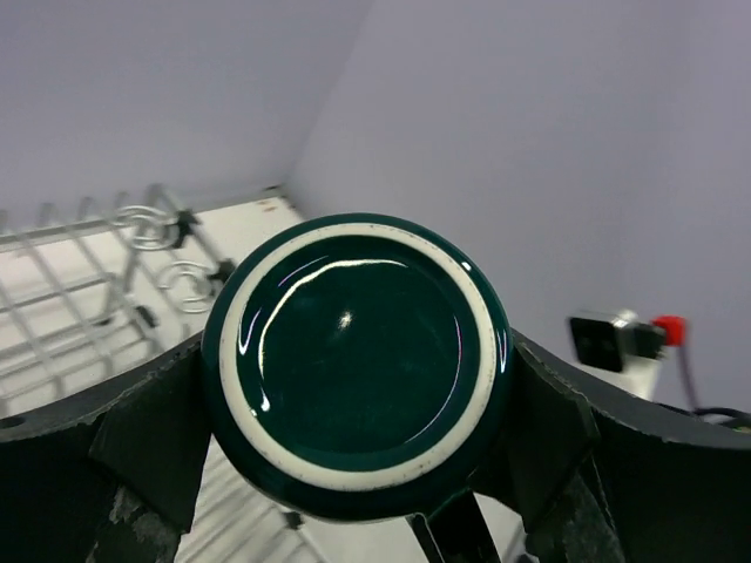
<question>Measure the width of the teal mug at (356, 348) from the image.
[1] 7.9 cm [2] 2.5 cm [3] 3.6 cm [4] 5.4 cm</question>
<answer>1</answer>
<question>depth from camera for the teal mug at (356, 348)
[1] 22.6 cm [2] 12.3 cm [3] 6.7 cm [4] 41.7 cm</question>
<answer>2</answer>
